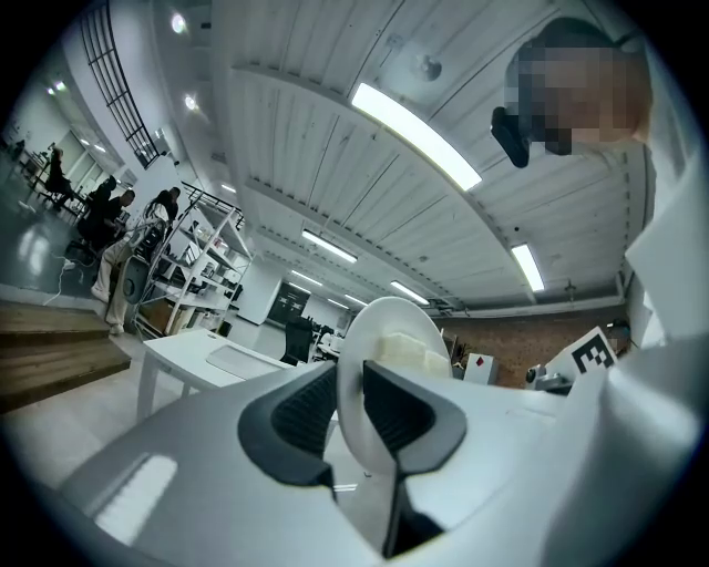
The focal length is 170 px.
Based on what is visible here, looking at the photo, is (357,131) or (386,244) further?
(386,244)

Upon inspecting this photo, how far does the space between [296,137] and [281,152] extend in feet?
1.188

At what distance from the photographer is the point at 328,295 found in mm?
5112

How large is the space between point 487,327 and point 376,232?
3.319 metres

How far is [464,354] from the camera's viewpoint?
119.29 inches

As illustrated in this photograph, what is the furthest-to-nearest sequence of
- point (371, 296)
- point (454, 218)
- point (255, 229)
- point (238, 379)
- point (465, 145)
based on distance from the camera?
point (371, 296) → point (255, 229) → point (454, 218) → point (465, 145) → point (238, 379)

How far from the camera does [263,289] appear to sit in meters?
4.771

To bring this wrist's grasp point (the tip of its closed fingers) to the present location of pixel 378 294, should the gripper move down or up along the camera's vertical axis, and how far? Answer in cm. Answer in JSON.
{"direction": "down", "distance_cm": 31.6}

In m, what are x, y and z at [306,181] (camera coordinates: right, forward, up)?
(-0.681, 2.174, 1.461)

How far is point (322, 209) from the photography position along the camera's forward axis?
2.674 meters

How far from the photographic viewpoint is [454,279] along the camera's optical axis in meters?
3.127

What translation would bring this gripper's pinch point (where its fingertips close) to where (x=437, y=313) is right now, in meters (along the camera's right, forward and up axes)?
(2.302, 4.185, -0.848)

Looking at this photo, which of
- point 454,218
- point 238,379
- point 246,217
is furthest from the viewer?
point 246,217

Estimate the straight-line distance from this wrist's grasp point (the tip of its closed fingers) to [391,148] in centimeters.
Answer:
190.1

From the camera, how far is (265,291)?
15.666 ft

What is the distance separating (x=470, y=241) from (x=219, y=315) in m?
4.491

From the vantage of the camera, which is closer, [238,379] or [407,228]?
[238,379]

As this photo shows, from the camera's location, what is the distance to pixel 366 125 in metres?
1.096

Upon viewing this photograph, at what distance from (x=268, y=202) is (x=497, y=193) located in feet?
11.895

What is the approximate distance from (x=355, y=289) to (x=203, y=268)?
385.2 cm

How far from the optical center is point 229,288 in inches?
109.20

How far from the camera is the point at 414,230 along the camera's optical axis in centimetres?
236.4

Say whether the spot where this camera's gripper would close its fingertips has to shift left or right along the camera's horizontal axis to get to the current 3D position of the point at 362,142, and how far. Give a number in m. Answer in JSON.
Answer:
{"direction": "right", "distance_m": 0.089}

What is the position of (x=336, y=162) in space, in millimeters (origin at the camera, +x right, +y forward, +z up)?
(-203, 1743, 1422)

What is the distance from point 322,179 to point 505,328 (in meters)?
4.476

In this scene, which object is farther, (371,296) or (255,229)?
(371,296)

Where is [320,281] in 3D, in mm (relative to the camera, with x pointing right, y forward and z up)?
(-949, 4817, -13)
